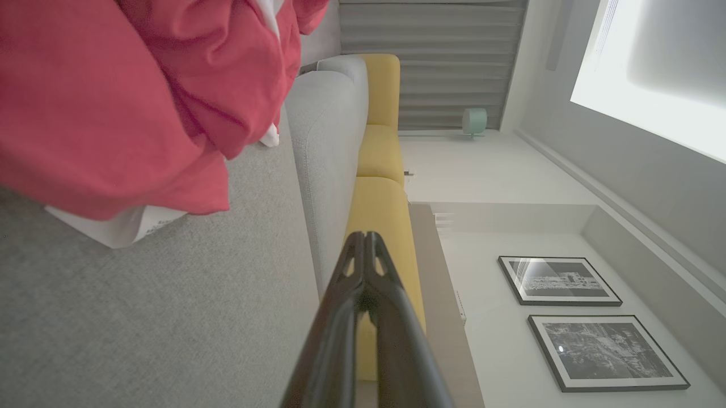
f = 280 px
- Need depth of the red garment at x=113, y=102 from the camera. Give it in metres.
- ~0.08 metres
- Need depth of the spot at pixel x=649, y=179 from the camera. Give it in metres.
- ~1.92 metres
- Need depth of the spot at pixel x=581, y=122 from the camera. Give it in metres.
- ~2.62 metres
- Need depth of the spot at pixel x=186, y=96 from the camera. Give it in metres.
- ~0.12 metres
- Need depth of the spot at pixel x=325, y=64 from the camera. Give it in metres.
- ~1.65 metres
